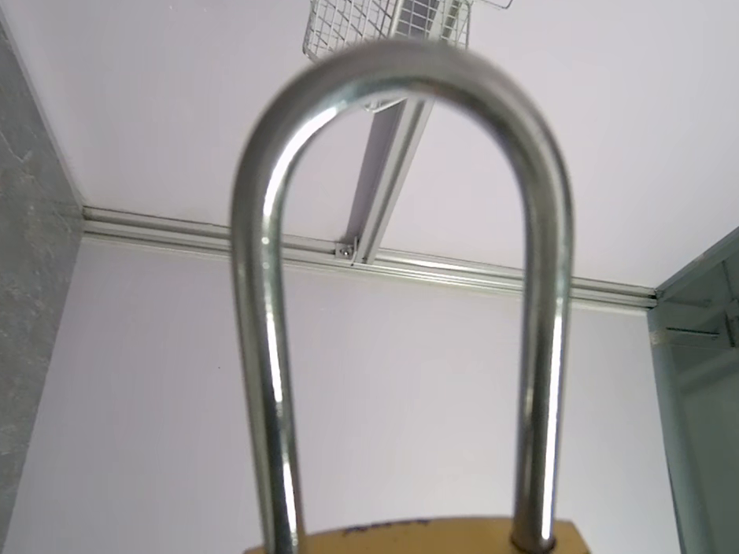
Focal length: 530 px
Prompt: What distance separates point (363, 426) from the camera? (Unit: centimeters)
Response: 76.6 cm.

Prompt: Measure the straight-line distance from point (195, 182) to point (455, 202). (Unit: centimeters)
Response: 35.5 cm.

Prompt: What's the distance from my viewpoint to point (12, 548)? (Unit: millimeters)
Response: 597 mm.

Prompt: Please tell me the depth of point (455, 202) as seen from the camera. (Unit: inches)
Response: 30.0 in.

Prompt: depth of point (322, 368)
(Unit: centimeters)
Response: 79.2 cm.

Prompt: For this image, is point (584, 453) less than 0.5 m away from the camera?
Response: Nope.

